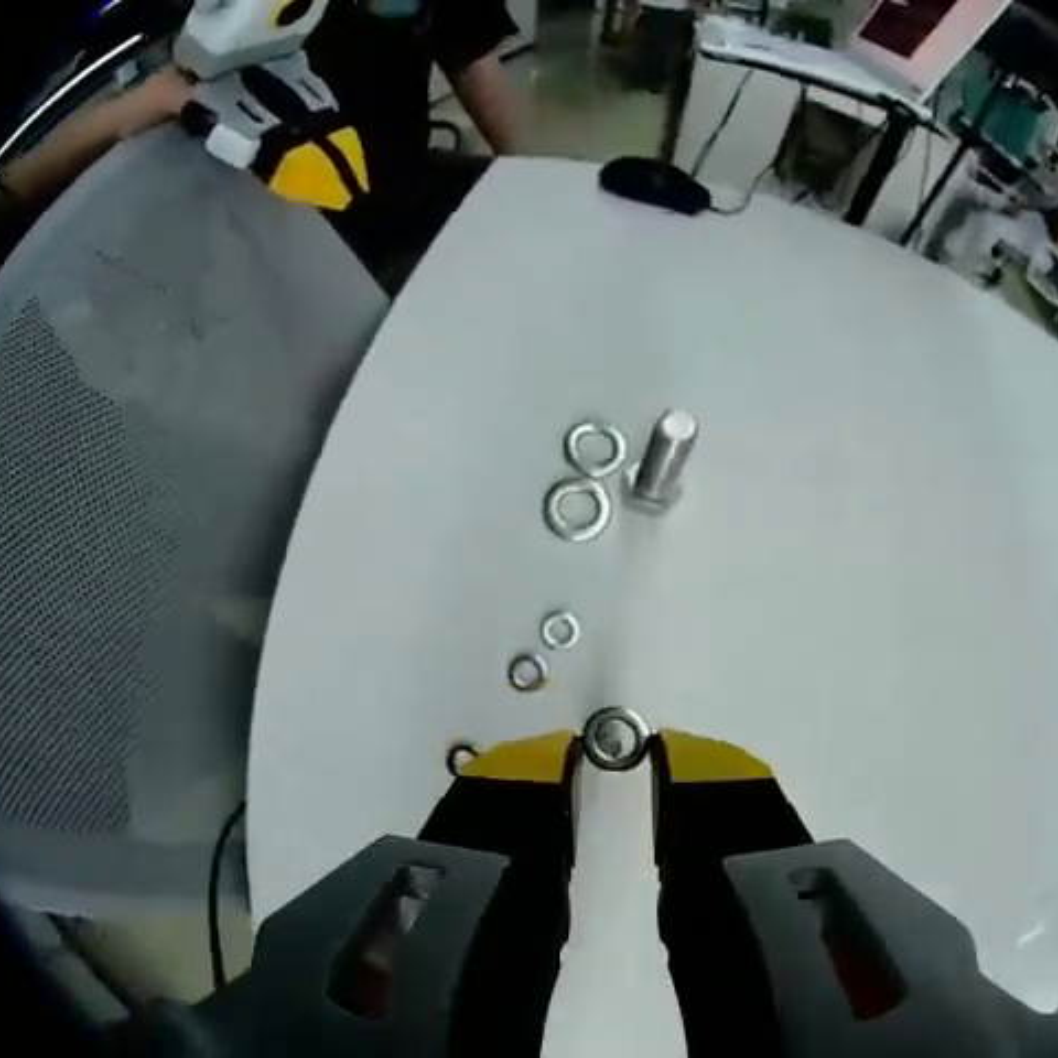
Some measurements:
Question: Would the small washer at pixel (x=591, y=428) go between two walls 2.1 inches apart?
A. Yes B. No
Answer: A

